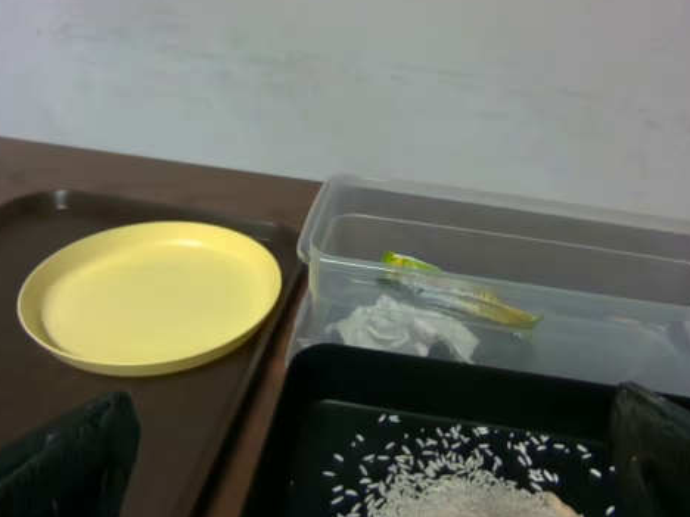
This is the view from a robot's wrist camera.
far object point <285, 25> vs point <642, 304> - Point <285, 25>.
viewer distance to point <186, 377> - 32cm.
distance from camera to point <400, 49> - 52cm.
further back: point <420, 382> or point <81, 192> - Point <81, 192>.
camera range to point <199, 36> - 55cm.
distance from point <420, 382> to point <285, 25> - 42cm.
